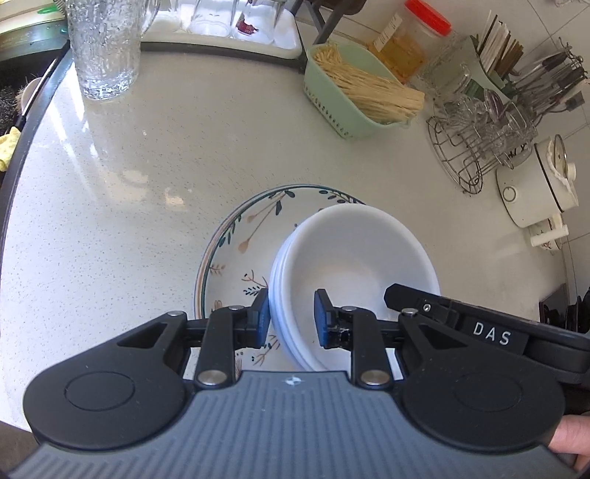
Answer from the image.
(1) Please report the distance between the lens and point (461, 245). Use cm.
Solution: ~36.3 centimetres
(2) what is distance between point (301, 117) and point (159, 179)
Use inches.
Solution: ~7.0 inches
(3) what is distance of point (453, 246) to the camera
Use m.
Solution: ~0.352 metres
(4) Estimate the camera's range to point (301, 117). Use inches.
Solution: ~12.1 inches
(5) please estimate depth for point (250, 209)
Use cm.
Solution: ~19.2 centimetres
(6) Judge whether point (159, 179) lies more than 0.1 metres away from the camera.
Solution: yep
